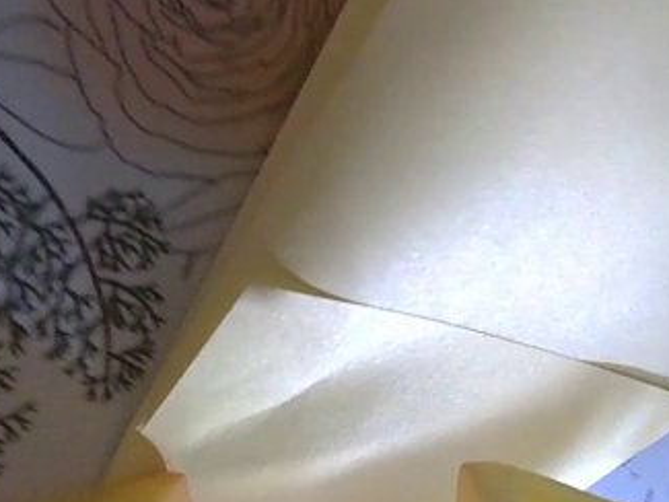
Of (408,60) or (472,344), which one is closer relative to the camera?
(408,60)

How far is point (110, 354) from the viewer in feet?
0.279

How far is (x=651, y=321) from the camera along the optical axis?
0.404 feet

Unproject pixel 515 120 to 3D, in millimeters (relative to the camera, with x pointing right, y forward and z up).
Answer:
(21, 93, 15)

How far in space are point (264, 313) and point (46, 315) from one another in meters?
0.023

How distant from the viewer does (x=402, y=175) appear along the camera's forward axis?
0.089m

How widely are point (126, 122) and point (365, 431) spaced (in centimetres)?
5.0

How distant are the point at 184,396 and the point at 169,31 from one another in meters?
0.039

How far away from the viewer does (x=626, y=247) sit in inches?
4.44

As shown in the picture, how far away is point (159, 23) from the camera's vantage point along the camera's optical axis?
77mm

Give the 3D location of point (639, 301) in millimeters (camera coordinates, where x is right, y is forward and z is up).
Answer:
(45, 119, -7)

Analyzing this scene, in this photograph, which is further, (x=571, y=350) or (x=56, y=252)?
(x=571, y=350)

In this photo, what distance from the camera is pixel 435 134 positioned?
0.089m

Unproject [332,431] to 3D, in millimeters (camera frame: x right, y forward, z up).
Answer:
(0, 100, -22)

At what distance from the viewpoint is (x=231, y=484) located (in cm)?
9.6

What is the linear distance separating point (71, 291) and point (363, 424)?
41mm

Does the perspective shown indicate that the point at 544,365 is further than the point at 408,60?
Yes

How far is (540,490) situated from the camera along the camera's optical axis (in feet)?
0.275

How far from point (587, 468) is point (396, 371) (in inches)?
1.80

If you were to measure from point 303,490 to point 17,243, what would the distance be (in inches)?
1.90

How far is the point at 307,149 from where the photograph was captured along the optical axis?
0.085 m
